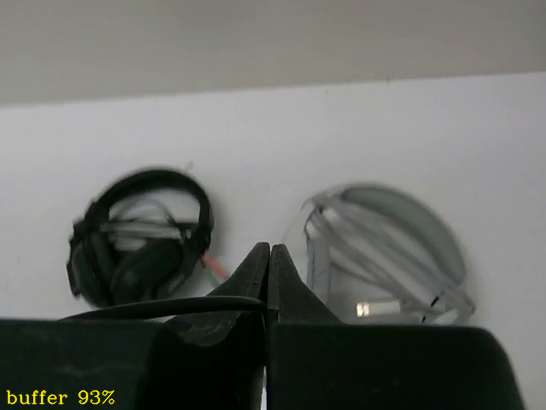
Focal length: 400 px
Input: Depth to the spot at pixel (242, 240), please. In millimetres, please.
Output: 488 millimeters
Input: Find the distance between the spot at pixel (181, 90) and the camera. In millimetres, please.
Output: 636 millimeters
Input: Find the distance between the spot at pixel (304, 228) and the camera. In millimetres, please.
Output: 399 millimeters
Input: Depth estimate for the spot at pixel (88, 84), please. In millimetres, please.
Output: 631 millimeters
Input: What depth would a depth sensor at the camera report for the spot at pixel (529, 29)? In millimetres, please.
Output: 514 millimeters
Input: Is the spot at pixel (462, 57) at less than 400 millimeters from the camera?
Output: Nope
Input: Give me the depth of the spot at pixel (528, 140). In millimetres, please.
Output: 510 millimeters
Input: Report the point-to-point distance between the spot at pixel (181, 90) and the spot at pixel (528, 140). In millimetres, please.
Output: 502 millimeters
